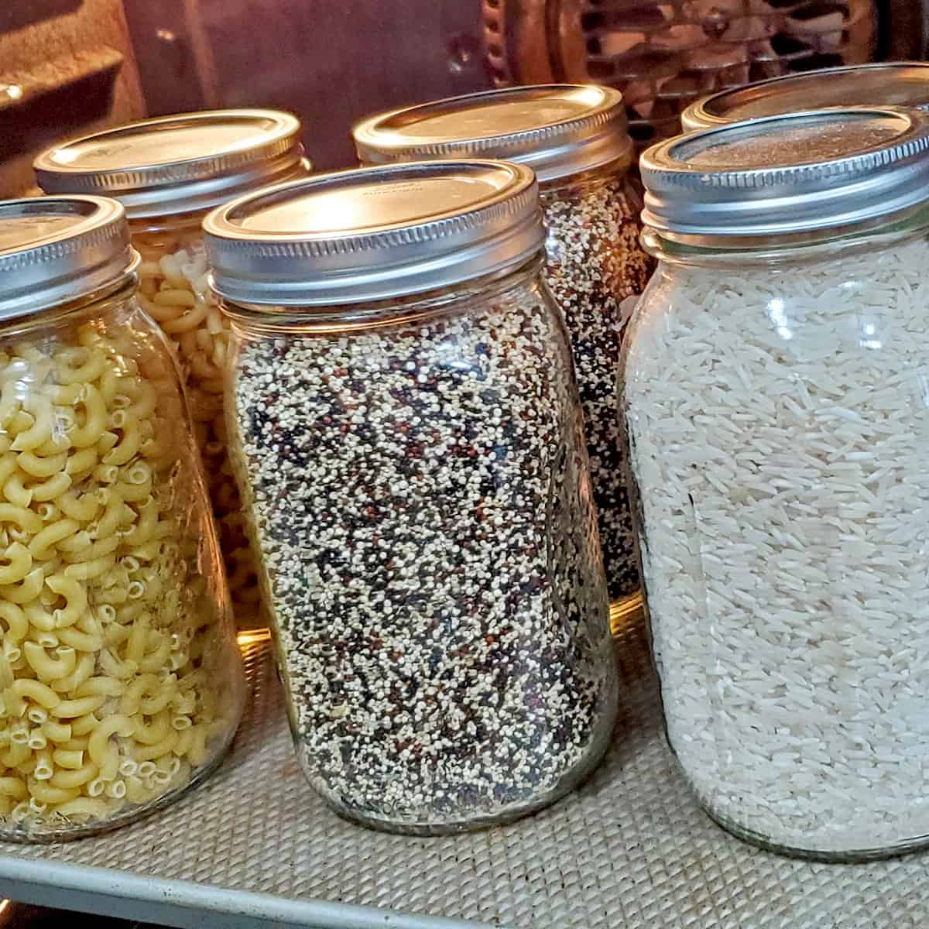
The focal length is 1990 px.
How long is the mason jar seen at (418, 491) from one end to the other?
(A) 104 millimeters
(B) 181 millimeters
(C) 59 millimeters
(D) 317 millimeters
(B)
The mason jar seen at (418, 491) less wide than 200 millimeters?
(A) No
(B) Yes
(B)
wondering how long the silver metal lid seen at (373, 233) is
(A) 88 millimeters
(B) 42 millimeters
(A)
Depth reading at the mason jar seen at (418, 491)?
(A) 143 millimeters
(B) 531 millimeters
(C) 74 millimeters
(D) 276 millimeters
(B)
